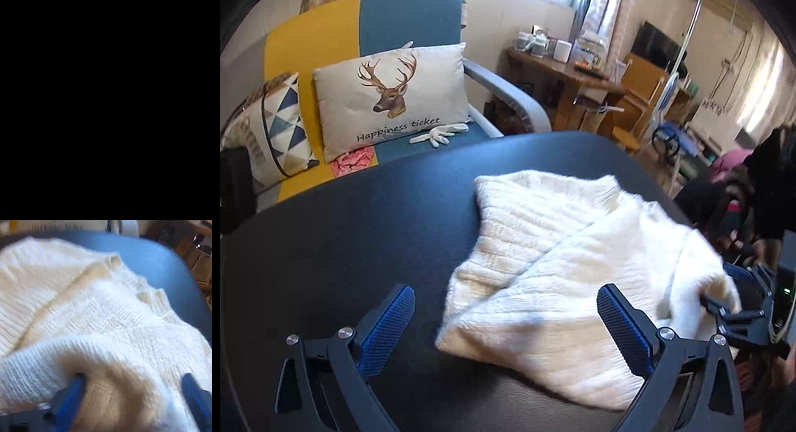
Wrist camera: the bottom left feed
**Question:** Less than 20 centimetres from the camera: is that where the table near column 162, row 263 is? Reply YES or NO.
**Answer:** NO.

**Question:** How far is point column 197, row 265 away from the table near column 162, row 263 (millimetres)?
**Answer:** ~728 millimetres.

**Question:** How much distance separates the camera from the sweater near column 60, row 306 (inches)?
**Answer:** ~8.7 inches.

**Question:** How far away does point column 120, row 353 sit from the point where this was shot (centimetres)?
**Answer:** ~10.9 centimetres.

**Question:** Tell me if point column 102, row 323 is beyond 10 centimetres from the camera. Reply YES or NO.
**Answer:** YES.

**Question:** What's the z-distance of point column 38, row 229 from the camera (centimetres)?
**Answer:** ~64.6 centimetres.

